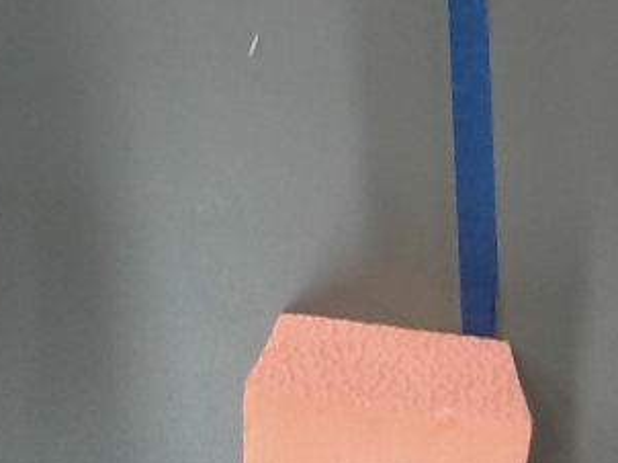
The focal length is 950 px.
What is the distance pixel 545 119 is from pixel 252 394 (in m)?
0.103

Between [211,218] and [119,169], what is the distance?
28mm

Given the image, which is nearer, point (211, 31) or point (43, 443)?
point (211, 31)

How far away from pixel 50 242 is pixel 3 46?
54mm

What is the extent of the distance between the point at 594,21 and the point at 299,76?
0.246 feet

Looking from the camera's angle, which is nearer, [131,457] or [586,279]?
[586,279]

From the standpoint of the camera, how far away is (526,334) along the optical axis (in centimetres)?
24.9

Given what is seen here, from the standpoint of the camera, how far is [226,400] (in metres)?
0.261

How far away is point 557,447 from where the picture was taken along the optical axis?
0.832ft

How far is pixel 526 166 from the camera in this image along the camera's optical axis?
24.2 cm

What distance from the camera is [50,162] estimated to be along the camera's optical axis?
254 mm

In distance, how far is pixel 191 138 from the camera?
0.249 meters

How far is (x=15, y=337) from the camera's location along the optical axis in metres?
0.264

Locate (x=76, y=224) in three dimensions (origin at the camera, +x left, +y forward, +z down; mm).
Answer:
(63, 256, -2)

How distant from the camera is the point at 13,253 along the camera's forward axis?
260mm

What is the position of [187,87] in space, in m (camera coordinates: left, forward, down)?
(0.032, 0.247, -0.038)

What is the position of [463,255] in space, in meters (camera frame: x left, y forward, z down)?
(-0.040, 0.247, 0.006)

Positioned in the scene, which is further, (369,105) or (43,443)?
(43,443)

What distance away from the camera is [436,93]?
241 millimetres

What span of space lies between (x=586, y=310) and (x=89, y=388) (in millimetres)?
134
